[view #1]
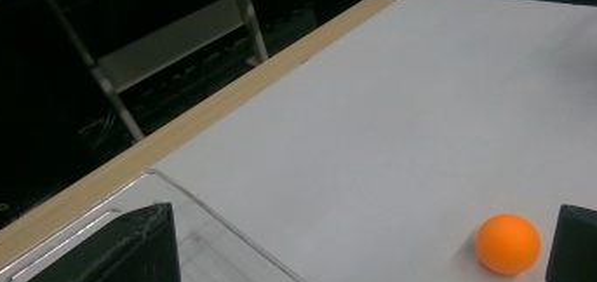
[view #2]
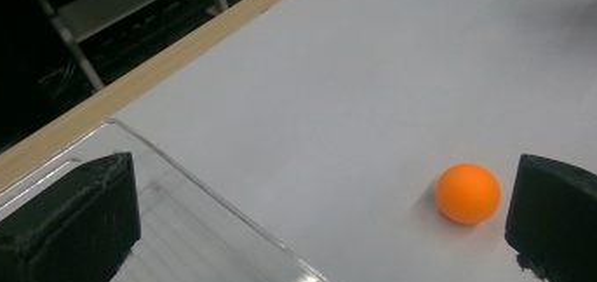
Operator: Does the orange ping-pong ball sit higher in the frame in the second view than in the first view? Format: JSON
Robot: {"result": "yes"}
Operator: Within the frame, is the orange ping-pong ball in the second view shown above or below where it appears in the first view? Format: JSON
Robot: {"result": "above"}
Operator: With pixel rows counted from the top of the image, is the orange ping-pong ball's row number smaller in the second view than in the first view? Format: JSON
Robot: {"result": "yes"}
